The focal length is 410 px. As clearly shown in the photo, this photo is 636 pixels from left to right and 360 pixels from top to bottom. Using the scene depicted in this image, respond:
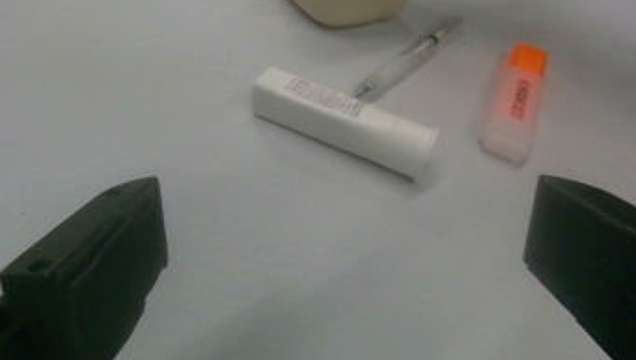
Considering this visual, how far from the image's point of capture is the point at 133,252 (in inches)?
3.02

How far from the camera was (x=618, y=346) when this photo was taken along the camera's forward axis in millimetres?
69

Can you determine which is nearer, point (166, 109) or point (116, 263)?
point (116, 263)

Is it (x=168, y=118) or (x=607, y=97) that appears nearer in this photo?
(x=168, y=118)

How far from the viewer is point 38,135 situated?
0.174m

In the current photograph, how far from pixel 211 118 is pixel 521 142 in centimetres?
15.9

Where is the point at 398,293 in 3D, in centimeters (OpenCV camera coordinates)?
(3.0, 4.2, 15.3)

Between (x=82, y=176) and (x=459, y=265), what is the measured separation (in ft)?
0.520

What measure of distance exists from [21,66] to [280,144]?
0.141 m

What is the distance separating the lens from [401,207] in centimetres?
18.1

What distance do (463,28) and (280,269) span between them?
25.3 centimetres

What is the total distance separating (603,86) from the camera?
28.7cm

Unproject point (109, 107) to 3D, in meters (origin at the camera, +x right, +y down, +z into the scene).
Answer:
(-0.102, -0.035, 0.192)

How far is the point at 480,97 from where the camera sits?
0.824ft

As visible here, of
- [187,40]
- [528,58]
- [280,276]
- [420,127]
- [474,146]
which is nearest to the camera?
[280,276]

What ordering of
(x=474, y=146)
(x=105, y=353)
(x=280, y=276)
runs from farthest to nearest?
(x=474, y=146) > (x=280, y=276) > (x=105, y=353)

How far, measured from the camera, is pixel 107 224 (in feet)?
0.231

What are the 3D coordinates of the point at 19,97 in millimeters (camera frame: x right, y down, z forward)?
(-142, -39, 186)

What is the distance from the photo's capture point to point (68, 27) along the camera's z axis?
230mm

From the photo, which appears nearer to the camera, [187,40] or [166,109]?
[166,109]

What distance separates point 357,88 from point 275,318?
143 mm

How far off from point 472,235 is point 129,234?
0.146 meters

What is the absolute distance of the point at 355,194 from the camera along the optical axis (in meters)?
0.182
